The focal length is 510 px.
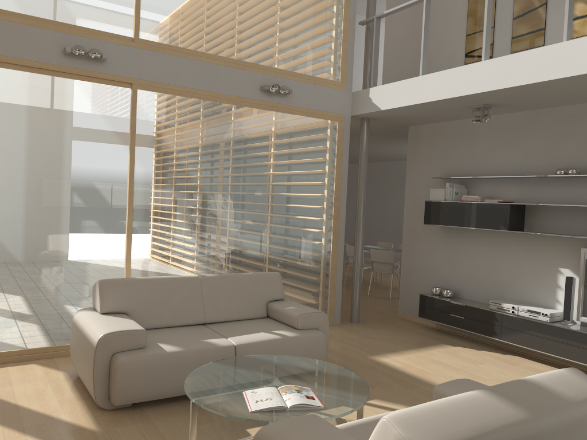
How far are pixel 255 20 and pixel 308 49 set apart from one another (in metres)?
0.76

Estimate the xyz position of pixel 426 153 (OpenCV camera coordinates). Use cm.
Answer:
(180, -91, 690)

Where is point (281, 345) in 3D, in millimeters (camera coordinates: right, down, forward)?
(-98, 1052, 4250)

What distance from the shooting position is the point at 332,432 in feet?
7.20

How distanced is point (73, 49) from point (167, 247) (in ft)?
6.78

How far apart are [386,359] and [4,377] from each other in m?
3.48

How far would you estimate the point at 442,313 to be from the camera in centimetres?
624

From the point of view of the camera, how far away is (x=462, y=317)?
5.98 m

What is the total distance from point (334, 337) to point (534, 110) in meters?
3.40

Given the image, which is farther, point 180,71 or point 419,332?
point 419,332

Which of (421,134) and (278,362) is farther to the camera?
(421,134)

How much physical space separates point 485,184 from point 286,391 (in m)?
4.08

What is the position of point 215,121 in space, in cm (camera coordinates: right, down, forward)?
(-85, -107, 551)

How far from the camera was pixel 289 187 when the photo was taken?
239 inches

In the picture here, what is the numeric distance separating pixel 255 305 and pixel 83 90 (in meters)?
2.60

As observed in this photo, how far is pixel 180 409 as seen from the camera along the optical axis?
3.73 m

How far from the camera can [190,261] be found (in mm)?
5438

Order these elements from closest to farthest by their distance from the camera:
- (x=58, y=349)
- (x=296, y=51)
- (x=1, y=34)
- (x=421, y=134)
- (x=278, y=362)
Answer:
(x=278, y=362), (x=1, y=34), (x=58, y=349), (x=296, y=51), (x=421, y=134)

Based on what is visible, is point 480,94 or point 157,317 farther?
point 480,94

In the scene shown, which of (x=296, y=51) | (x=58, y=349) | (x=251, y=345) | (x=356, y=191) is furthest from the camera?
(x=356, y=191)

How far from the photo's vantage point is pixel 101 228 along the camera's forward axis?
16.2 feet

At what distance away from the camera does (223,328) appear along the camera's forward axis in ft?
14.6

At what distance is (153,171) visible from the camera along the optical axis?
16.9 ft
